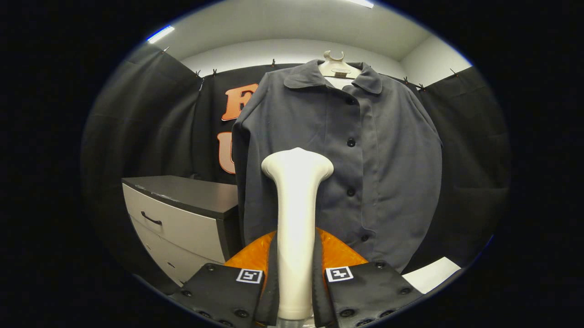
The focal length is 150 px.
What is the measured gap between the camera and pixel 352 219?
0.236 metres

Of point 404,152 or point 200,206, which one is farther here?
point 200,206

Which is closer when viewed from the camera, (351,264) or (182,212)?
(351,264)

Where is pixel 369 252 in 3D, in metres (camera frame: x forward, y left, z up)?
(0.221, -0.144, -0.184)

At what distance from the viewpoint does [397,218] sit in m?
0.231

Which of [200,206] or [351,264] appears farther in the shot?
[200,206]

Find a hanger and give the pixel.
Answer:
(336,64)

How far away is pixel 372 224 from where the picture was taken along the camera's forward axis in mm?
233

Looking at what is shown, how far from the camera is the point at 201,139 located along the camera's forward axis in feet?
3.262

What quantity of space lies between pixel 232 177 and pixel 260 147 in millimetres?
830

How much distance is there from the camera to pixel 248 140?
9.66 inches

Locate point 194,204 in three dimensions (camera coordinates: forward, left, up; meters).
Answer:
(0.271, 0.227, -0.089)

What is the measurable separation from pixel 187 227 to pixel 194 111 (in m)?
1.196

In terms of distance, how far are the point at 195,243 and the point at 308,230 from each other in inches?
12.64

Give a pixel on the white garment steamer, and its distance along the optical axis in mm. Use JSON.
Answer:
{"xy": [296, 218], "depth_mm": 123}

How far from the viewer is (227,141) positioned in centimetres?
97.5

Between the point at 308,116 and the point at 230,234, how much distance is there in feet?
1.050

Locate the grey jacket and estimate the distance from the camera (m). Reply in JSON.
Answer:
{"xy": [365, 159], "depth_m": 0.249}

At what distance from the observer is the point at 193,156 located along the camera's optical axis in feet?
3.284

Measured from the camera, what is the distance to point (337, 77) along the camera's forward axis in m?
0.295
